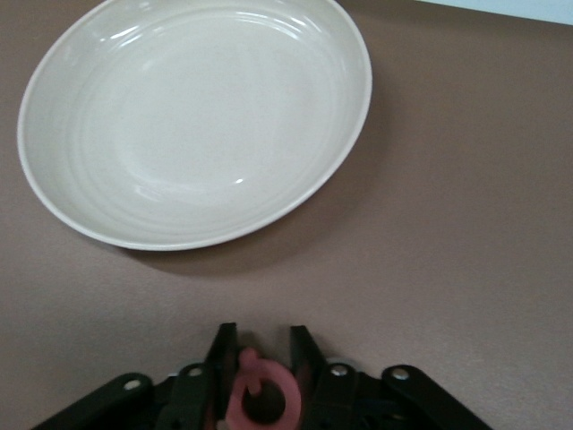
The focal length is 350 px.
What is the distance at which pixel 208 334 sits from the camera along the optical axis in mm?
162

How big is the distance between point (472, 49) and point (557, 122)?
69mm

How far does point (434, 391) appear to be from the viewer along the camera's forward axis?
0.10 metres

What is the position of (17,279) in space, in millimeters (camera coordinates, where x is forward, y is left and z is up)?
(182, 144, -33)

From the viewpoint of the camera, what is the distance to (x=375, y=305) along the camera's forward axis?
16.1cm

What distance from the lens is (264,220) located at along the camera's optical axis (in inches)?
6.34

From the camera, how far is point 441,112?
202 millimetres

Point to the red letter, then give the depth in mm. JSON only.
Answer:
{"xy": [260, 396], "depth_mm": 147}

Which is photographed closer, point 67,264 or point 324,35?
point 67,264

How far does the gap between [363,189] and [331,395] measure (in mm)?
113

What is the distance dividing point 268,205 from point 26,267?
0.442 feet

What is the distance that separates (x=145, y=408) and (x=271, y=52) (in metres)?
0.20

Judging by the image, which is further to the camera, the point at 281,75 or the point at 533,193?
the point at 281,75

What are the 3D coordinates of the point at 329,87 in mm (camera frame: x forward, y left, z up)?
(202, -24, 75)

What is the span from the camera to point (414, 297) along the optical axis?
16.1 cm

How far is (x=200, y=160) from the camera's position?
19.9 centimetres

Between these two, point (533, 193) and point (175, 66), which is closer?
point (533, 193)

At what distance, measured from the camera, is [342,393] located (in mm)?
103
